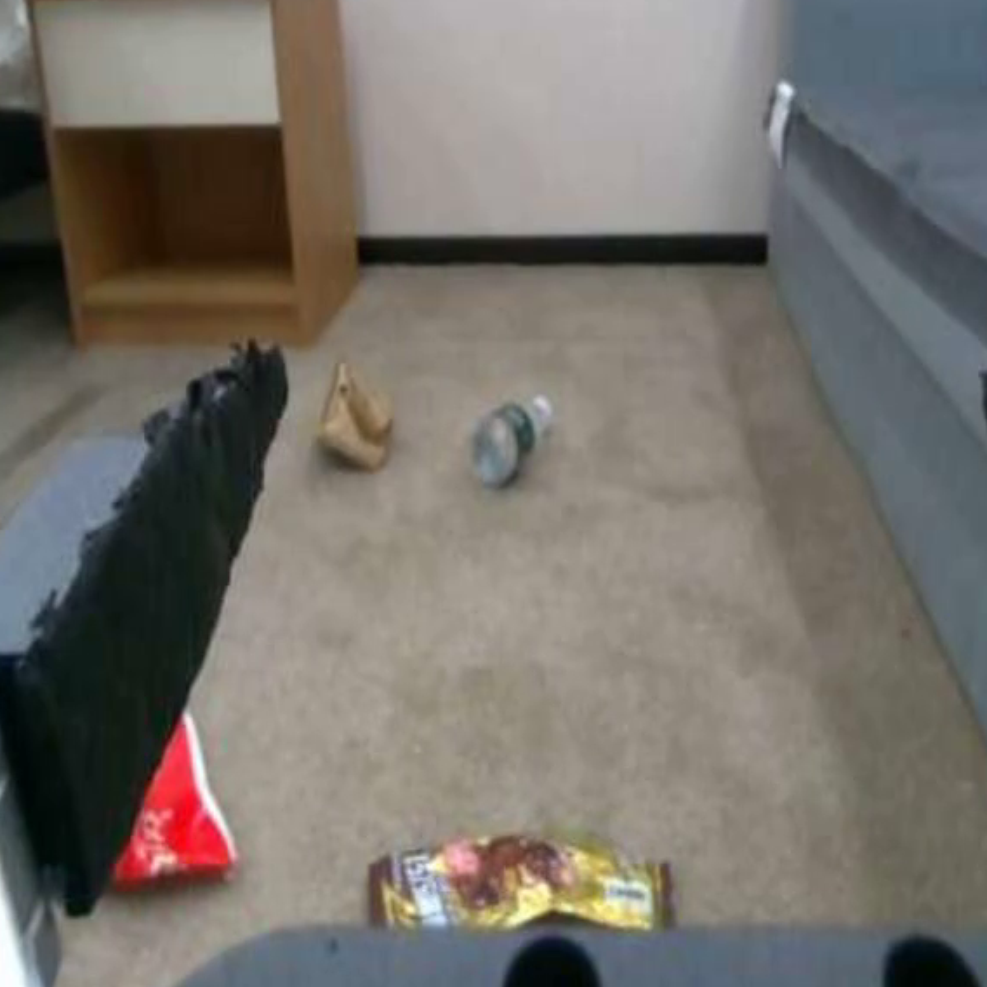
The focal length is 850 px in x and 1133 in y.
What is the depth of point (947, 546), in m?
0.752
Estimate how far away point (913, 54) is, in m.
1.445
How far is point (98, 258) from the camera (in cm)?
144.3
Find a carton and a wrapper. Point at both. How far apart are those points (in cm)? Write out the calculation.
Carton: at (176, 828), depth ~ 59.9 cm
Wrapper: at (518, 876), depth ~ 56.9 cm
Difference in the image plane ~ 24.7 cm
Depth difference = 59.9 - 56.9 = 3.0 cm
Total distance = sqrt(difference in the image plane**2 + depth difference**2) = sqrt(24.7**2 + 3.0**2) = 24.9 cm
